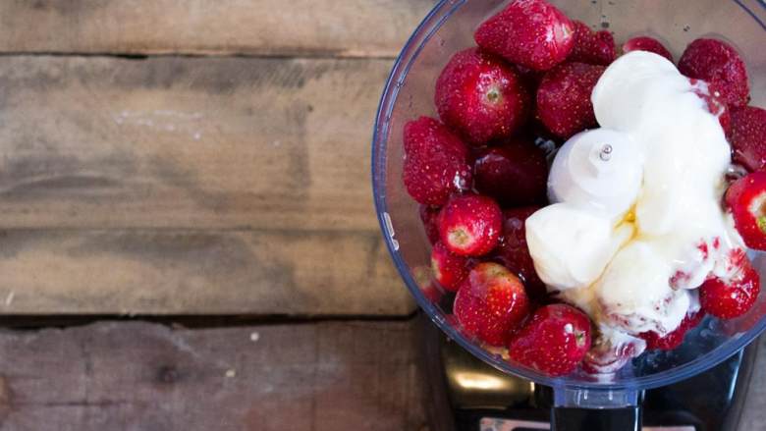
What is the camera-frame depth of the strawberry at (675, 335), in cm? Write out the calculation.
Edges: (641, 338), (705, 312)
Physical size across the line of sight ≈ 2.7 cm
Apparent size = sqrt((705 - 641)^2 + (338 - 312)^2) = 69 px
Focal length ≈ 1700 px
Distance = focal length * physical size / apparent size = 1700 * 2.7 / 69 = 66.5 cm
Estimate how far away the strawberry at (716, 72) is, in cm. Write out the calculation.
Edges: (683, 52), (750, 98)
Physical size across the line of sight ≈ 3.2 cm
Apparent size = sqrt((750 - 683)^2 + (98 - 52)^2) = 81 px
Distance = focal length * physical size / apparent size = 1700 * 3.2 / 81 = 67.2 cm
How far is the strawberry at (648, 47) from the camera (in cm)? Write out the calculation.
Edges: (622, 47), (672, 55)
Physical size across the line of sight ≈ 2.0 cm
Apparent size = sqrt((672 - 622)^2 + (55 - 47)^2) = 51 px
Distance = focal length * physical size / apparent size = 1700 * 2.0 / 51 = 66.7 cm
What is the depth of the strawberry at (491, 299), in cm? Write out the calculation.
Edges: (511, 271), (468, 334)
Physical size across the line of sight ≈ 3.0 cm
Apparent size = sqrt((511 - 468)^2 + (334 - 271)^2) = 76 px
Distance = focal length * physical size / apparent size = 1700 * 3.0 / 76 = 67.1 cm
